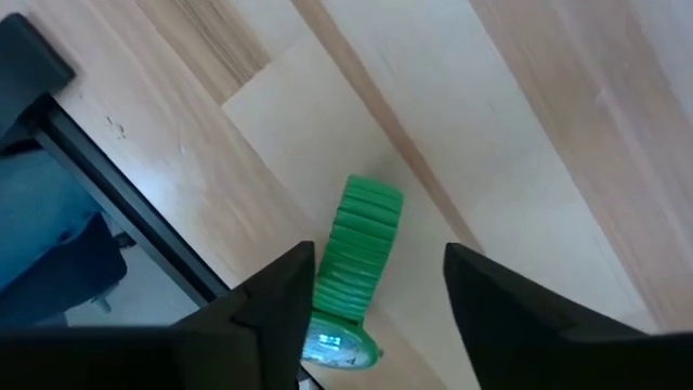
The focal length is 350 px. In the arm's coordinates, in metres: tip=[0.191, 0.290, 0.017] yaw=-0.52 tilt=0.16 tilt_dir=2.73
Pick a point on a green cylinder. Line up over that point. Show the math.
Green cylinder: pixel (357, 260)
Spot straight below the gripper: (381, 256)
Offset right in the picture ≈ -0.007 m
Offset up in the picture ≈ -0.002 m
Picture right, in the arm's axes = (cos(yaw), sin(yaw)) = (cos(-0.52), sin(-0.52)) = (0.868, -0.497)
Picture up, in the arm's axes = (-sin(yaw), cos(yaw)) = (0.497, 0.868)
Move = offset right * picture right + offset up * picture up = -0.007 * (0.868, -0.497) + (-0.002) * (0.497, 0.868) = (-0.007, 0.002) m
Goal = tip + move = (0.191, 0.290) + (-0.007, 0.002) = (0.184, 0.292) m
Length of the move = sqrt((-0.007)^2 + 0.002^2) = 0.007 m
Lined up before the move (within 0.02 m)? 0.007 < 0.02, so yes
